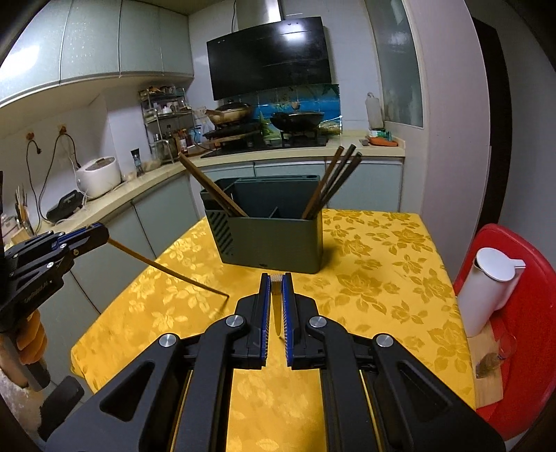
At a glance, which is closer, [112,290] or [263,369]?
[263,369]

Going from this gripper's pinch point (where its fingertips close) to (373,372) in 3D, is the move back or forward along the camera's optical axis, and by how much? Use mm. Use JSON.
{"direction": "back", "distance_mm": 72}

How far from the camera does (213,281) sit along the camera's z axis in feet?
1.308

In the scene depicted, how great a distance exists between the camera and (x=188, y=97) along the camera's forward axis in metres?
1.460

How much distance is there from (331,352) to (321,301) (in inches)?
10.84

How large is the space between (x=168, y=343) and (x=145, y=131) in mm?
1623

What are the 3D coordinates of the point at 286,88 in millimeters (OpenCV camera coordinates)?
(73, -986, 1287)

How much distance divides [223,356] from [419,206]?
0.859m

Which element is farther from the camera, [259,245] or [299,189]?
[259,245]

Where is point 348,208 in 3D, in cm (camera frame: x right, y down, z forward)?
(37.0, -9.7, 104.7)

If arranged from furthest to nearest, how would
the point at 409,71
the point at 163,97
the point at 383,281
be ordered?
the point at 163,97 → the point at 409,71 → the point at 383,281

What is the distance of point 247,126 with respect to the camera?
46.93 inches

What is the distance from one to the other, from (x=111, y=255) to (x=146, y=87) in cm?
120.2

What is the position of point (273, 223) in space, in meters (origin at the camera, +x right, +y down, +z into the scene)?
(-0.004, -0.007, 0.350)

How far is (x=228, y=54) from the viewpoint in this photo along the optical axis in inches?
43.68

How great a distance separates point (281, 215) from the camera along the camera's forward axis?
38.9 cm

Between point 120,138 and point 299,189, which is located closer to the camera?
point 299,189

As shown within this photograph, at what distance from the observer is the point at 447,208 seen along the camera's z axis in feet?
2.075

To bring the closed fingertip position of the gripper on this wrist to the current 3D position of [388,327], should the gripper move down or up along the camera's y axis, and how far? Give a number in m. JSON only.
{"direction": "down", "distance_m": 0.106}

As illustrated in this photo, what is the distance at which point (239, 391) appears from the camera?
0.669 ft

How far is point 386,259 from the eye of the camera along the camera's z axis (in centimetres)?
38.1

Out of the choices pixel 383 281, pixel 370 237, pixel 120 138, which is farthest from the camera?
pixel 120 138

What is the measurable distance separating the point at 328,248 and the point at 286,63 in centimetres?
128.0

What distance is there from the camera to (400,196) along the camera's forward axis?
93.4 cm

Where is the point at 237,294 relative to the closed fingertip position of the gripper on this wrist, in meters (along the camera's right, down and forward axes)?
(-0.069, 0.081, 0.231)

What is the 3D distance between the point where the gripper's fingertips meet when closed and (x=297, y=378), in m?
0.173

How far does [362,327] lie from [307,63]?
1429mm
